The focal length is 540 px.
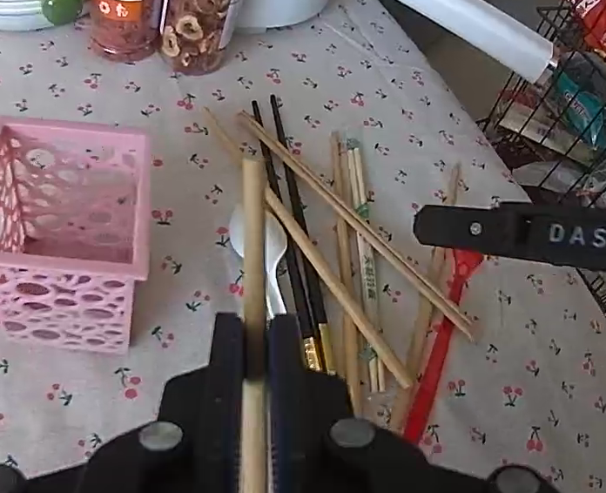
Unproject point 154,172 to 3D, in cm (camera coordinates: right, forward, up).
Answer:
(-9.8, 34.2, 4.9)

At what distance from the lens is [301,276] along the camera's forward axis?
1.099 ft

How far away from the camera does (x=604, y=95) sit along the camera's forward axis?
47.1 centimetres

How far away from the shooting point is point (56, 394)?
9.71 inches

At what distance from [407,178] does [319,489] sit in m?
0.358

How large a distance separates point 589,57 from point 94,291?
0.491 metres

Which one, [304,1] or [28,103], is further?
[304,1]

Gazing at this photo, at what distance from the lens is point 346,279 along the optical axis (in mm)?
339

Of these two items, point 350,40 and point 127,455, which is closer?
point 127,455

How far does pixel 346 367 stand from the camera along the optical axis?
0.306 m

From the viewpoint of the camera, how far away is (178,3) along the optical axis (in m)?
0.351

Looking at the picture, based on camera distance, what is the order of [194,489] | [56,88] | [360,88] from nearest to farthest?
[194,489] < [56,88] < [360,88]

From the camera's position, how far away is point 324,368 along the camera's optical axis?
300 mm

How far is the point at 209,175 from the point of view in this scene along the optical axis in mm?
354

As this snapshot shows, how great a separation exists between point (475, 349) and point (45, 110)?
0.339m

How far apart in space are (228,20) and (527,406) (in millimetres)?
346

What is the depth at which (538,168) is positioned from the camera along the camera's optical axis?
57.7 centimetres

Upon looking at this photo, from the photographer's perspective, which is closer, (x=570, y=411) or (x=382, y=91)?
(x=570, y=411)

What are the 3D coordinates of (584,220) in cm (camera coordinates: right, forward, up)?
(9.5, 16.2, 0.7)

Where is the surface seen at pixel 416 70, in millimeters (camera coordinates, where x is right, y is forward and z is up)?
(114, 500, 171)

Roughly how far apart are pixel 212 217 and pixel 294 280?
0.219 feet

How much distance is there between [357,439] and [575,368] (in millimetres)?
339

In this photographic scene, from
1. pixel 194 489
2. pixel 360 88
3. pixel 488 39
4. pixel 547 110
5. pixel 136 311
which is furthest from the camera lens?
pixel 547 110
